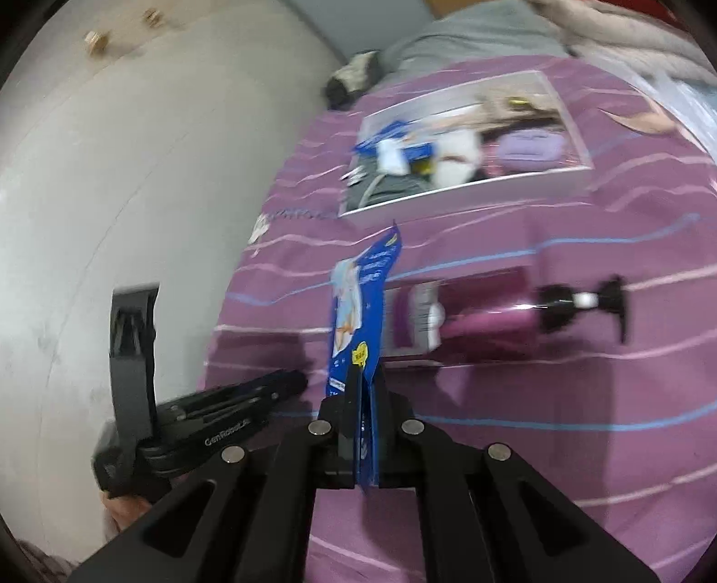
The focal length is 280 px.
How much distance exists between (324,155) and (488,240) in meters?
0.310

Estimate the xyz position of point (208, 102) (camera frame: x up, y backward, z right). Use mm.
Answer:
(434, -464, -343)

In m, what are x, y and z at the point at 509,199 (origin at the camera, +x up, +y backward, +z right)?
(0.083, -0.216, 0.136)

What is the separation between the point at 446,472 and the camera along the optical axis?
58 mm

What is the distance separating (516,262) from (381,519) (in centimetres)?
19.0

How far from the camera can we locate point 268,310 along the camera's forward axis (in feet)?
0.926

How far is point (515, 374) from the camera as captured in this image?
14.1 cm

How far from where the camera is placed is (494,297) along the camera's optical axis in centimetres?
13.4

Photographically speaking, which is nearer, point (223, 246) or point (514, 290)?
point (514, 290)

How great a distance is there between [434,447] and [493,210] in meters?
0.205

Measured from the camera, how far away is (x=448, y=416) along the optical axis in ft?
0.491

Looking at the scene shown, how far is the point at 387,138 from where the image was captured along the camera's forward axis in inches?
12.13

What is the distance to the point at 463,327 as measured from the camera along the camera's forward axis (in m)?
0.142

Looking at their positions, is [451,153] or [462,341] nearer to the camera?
[462,341]

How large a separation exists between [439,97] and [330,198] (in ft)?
0.699

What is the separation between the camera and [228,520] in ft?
0.141

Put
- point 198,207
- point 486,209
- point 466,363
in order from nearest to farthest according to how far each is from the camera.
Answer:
point 466,363 → point 486,209 → point 198,207

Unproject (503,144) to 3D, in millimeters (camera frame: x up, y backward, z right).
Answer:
(135, -204, 131)

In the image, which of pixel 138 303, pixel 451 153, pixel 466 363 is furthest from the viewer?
pixel 451 153

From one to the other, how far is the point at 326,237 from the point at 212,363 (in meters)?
0.200

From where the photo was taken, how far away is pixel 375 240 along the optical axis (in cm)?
29.7

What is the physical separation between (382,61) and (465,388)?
1.002m
